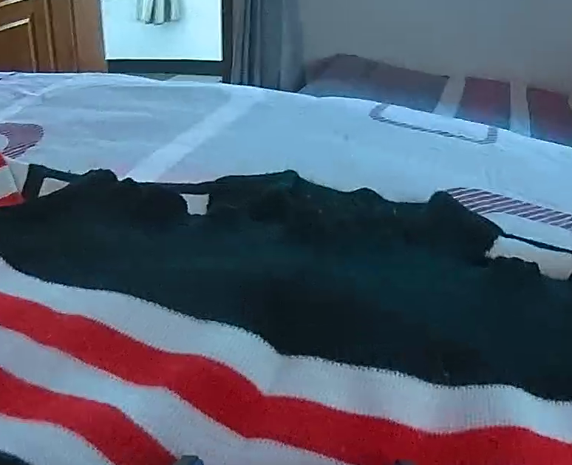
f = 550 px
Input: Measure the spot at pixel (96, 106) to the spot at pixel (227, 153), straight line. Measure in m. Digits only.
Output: 0.184
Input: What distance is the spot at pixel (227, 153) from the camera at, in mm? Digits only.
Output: 380
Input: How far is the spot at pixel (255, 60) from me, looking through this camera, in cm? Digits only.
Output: 183.1
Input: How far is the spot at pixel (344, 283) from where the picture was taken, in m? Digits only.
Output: 0.217
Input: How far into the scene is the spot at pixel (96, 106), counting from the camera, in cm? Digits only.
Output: 48.6
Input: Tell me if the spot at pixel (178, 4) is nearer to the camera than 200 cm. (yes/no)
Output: no
